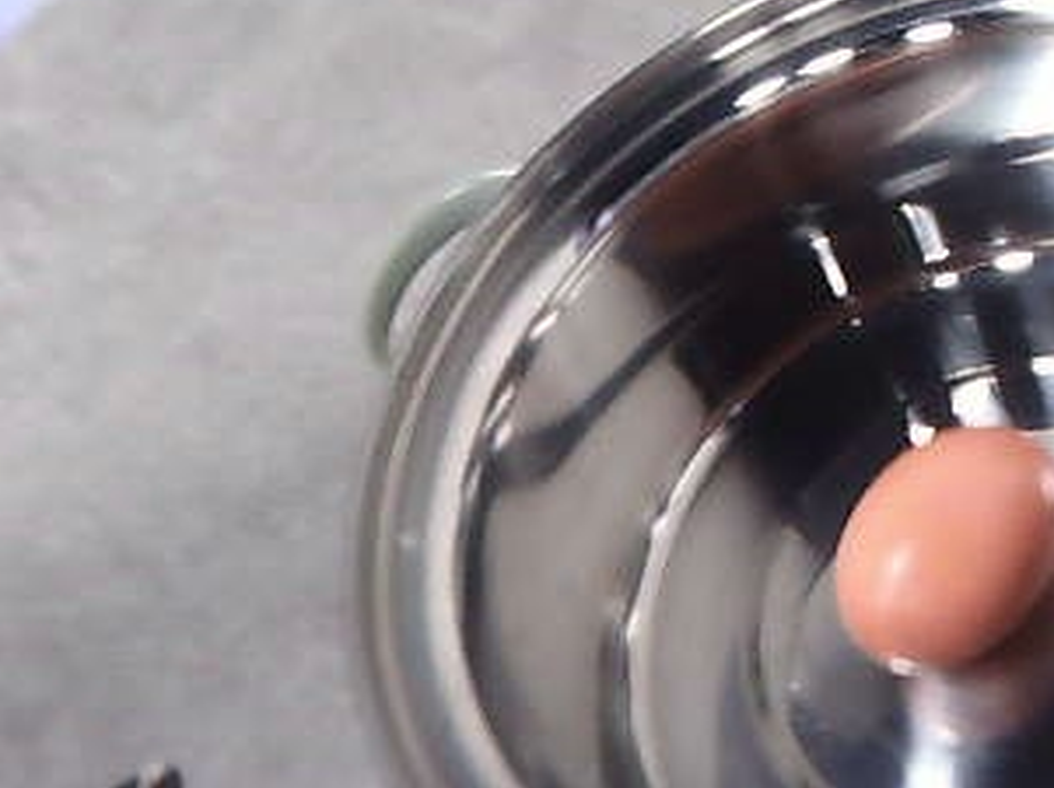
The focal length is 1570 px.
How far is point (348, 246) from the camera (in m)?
0.581
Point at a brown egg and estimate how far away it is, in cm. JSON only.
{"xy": [954, 537], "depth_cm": 32.4}
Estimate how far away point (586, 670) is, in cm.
35.1
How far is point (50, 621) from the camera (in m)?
0.539
